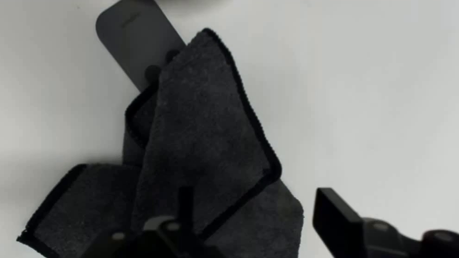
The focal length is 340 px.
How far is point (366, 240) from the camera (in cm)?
11.2
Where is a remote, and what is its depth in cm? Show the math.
Location: (131, 39)
Endpoints: (113, 57), (166, 17)
Span in pixels = √((166 - 113)² + (57 - 17)²) = 66 px
Real span ≈ 4.7 cm
Distance from the camera = focal length · real span / span in pixels = 340 · 4.7 / 66 = 24.2 cm
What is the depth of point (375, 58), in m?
0.31
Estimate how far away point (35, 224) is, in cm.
21.0
